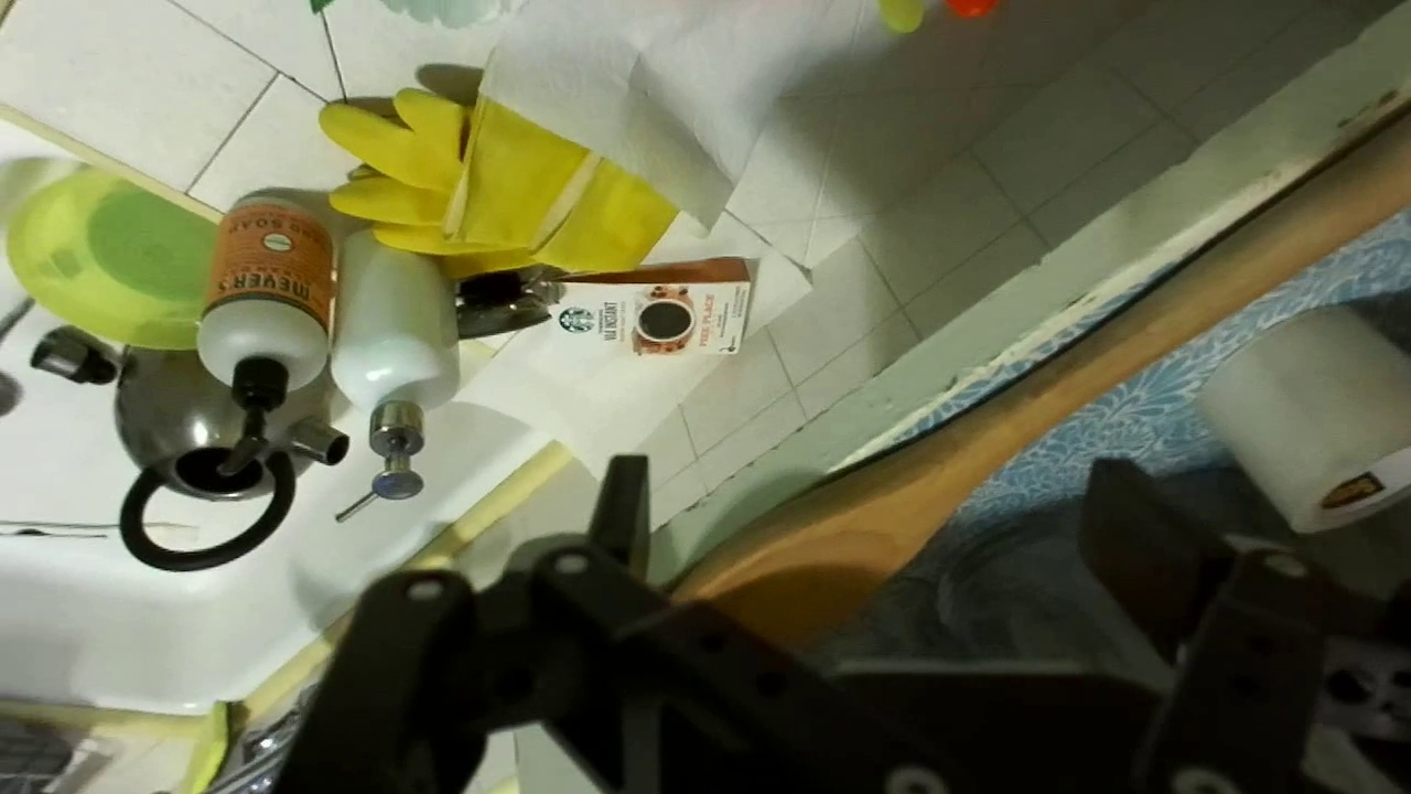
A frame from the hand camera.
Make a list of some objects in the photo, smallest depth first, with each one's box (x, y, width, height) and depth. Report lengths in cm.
- white tape roll: [1196, 307, 215, 226], 24.3 cm
- white soap dispenser: [331, 230, 129, 291], 48.2 cm
- yellow rubber glove: [320, 89, 357, 189], 51.0 cm
- white paper towel: [481, 0, 351, 226], 52.9 cm
- yellow-green plate: [8, 168, 208, 182], 65.1 cm
- metal kettle: [32, 329, 317, 242], 73.4 cm
- white paper towel: [455, 214, 355, 261], 74.3 cm

